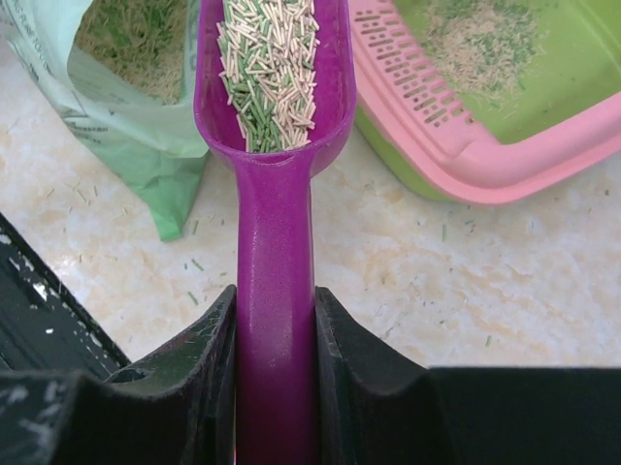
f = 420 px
Input: does point <509, 33> sit further than 1000 millimetres away from the lens
(yes/no)
Output: no
Input: does point <165, 259> sit further than 160 millimetres away from the lens
(yes/no)
Output: yes
Input: does point <508, 91> sit further than 1100 millimetres away from the lens
(yes/no)
Output: no
Input: does point <491, 103> sit further than 300 millimetres away from the lens
(yes/no)
Output: yes
